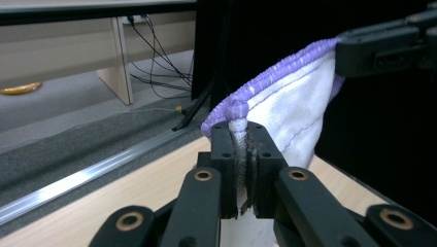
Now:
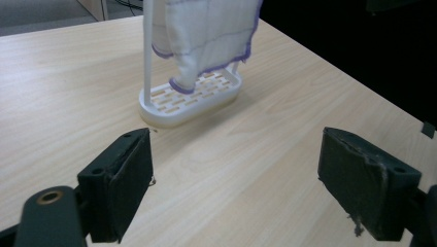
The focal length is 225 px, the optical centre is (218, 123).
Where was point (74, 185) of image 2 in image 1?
out of view
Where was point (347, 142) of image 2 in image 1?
on the gripper
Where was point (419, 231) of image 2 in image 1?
on the gripper
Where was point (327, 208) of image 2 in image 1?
out of view
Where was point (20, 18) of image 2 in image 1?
[59, 108]
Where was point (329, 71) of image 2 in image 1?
[359, 197]
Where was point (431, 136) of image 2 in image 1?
out of view
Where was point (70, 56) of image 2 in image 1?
hidden
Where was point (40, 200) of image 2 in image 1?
on the gripper
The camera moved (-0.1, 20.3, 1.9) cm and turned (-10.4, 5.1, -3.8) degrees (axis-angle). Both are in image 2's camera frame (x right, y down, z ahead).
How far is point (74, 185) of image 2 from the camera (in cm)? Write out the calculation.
In image 1: out of view, so can't triangulate
Depth by eye ~ 22.3 cm
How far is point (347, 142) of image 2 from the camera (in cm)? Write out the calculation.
In image 1: it moves with the camera, so can't triangulate
Depth by eye ~ 7.9 cm
